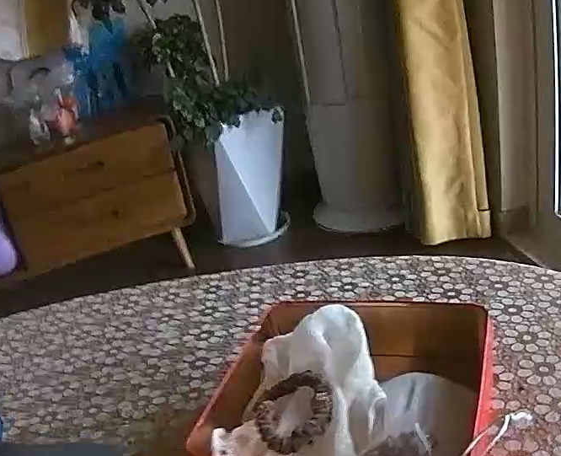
Please report the distance between the lens and the brown scrunchie seen at x=293, y=413.
Somewhere near 1.3 feet.
what depth is the spot seen at x=330, y=338 at
I'd estimate 1.4 feet.
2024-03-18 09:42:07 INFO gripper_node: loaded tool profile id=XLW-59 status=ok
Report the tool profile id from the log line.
XLW-59
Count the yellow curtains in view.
There is one yellow curtain.
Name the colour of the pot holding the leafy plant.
White
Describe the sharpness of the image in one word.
Soft
